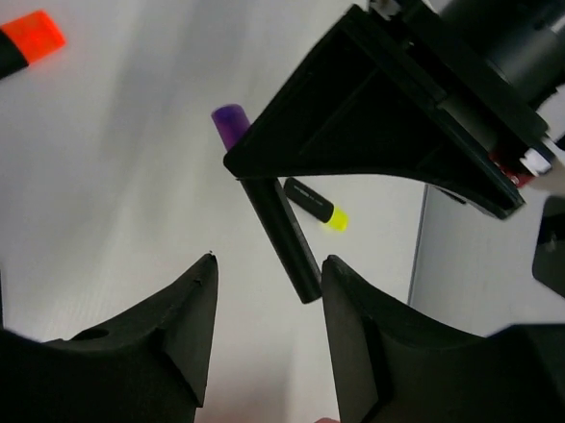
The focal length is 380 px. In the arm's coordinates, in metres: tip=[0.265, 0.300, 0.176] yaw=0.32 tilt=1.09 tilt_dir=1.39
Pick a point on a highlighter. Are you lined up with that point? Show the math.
Highlighter: at (5, 49)
Spot straight below the gripper: (99, 246)
Gap right in the image ≈ -0.064 m
Gap up in the image ≈ 0.131 m
Image right, in the arm's axes = (cos(yaw), sin(yaw)) = (cos(0.32), sin(0.32)) = (0.949, 0.315)
Image up, in the arm's axes = (-sin(yaw), cos(yaw)) = (-0.315, 0.949)
Move = gap right × image right + gap up × image up = -0.064 × (0.949, 0.315) + 0.131 × (-0.315, 0.949) = (-0.102, 0.104) m
New position = tip + move = (0.265, 0.300) + (-0.102, 0.104) = (0.163, 0.404) m
Distance to move = √((-0.102)² + 0.104²) = 0.146 m
Lined up (within 0.02 m)? 0.146 ≥ 0.02, so no
